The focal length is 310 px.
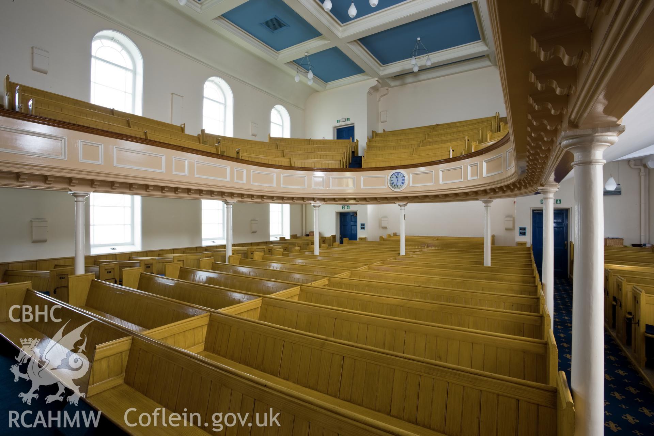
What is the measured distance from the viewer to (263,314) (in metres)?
4.13

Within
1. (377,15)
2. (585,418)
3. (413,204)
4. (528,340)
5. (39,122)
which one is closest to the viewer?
(585,418)

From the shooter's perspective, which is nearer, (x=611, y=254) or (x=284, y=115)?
(x=611, y=254)

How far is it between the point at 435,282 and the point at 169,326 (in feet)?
13.6

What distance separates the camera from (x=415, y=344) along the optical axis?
3150 mm

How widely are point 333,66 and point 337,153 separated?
5.32 meters

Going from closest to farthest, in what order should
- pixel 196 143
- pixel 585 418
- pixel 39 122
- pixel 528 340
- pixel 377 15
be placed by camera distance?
pixel 585 418
pixel 528 340
pixel 39 122
pixel 196 143
pixel 377 15

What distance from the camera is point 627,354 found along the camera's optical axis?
4.66m

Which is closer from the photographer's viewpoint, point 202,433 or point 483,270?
point 202,433

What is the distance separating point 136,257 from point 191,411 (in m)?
6.94

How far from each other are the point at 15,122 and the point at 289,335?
5506 millimetres

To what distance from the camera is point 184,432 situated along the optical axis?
2125 millimetres

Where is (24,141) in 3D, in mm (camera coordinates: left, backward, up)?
(4744, -4914, 1203)

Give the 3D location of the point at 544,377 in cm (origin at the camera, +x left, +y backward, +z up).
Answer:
(-176, -254, -129)

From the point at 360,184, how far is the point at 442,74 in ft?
29.8

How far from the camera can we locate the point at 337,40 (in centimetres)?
1217

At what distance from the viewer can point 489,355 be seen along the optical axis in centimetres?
281

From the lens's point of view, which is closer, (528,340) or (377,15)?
(528,340)

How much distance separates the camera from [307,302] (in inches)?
176

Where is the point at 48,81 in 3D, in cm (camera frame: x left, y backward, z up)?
(734, -828, 359)

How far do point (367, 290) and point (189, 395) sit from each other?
3.37 m

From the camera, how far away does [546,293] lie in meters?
5.17

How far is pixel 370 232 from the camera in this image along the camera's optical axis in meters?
15.3
